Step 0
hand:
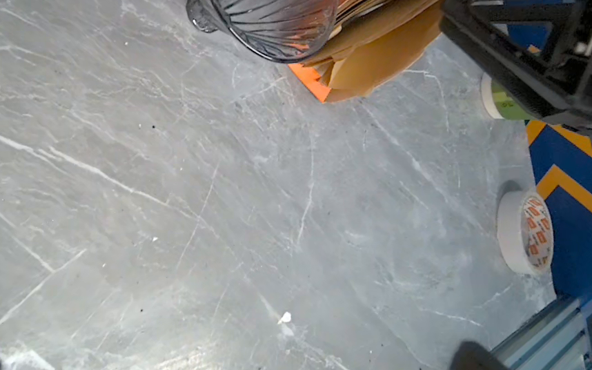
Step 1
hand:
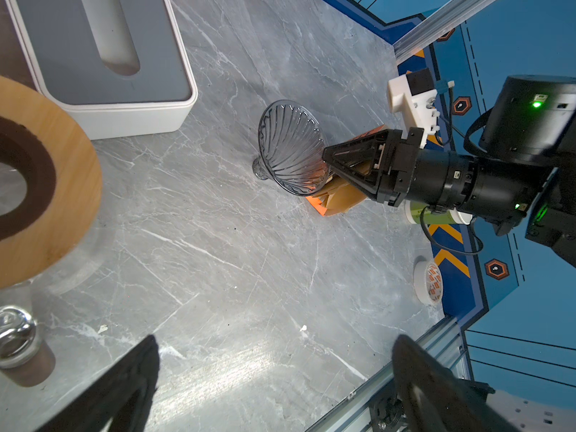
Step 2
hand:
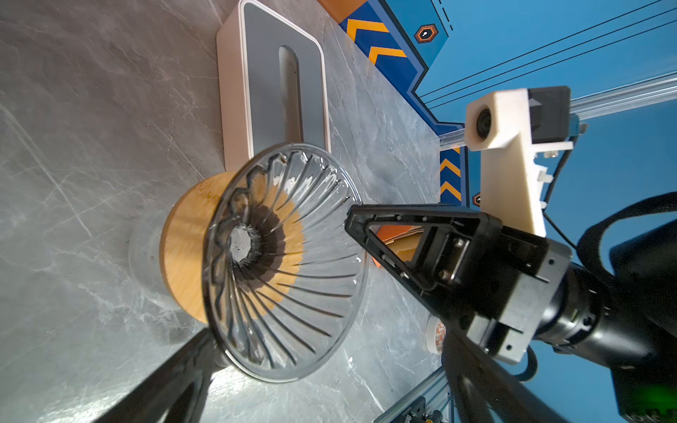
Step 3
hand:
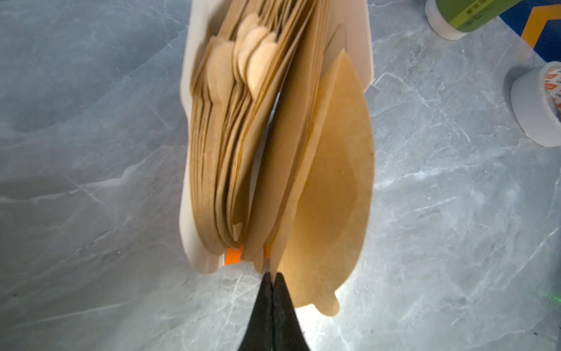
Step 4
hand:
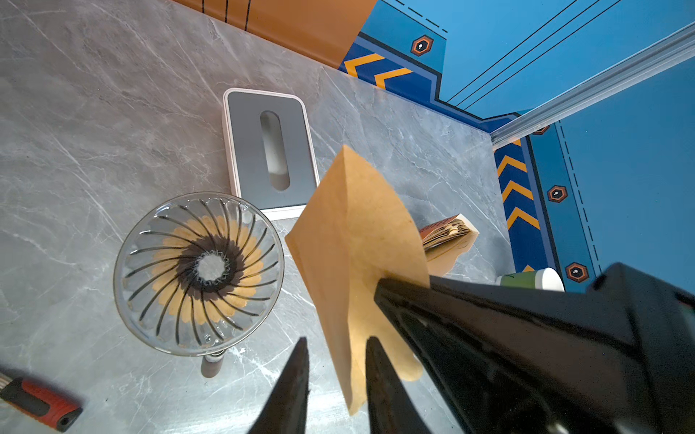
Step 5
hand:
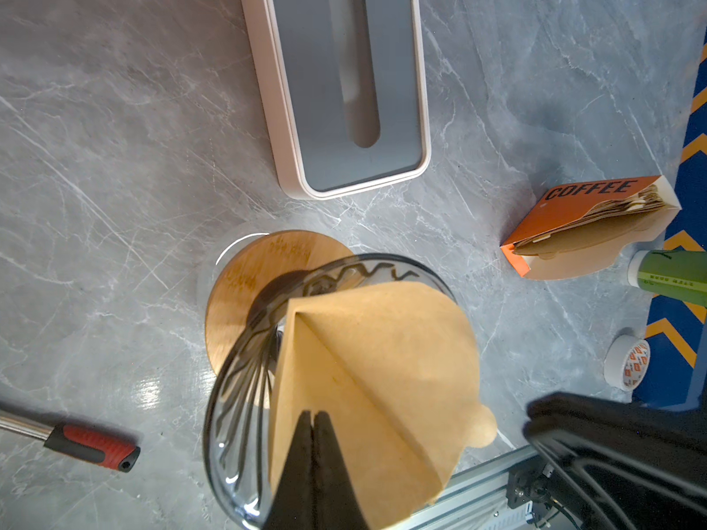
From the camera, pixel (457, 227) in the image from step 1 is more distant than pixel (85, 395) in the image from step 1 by 61 centimetres.
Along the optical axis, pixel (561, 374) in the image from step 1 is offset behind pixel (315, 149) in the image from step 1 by 23 centimetres.
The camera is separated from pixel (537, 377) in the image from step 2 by 64 centimetres.
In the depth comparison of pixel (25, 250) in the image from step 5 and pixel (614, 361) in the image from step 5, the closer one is pixel (25, 250) in the image from step 5.
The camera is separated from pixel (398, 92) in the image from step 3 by 21 centimetres.
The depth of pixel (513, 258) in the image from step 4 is 75 centimetres.
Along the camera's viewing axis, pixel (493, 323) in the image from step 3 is 18 centimetres out.
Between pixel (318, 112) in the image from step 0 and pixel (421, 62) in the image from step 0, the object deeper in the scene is pixel (421, 62) in the image from step 0.
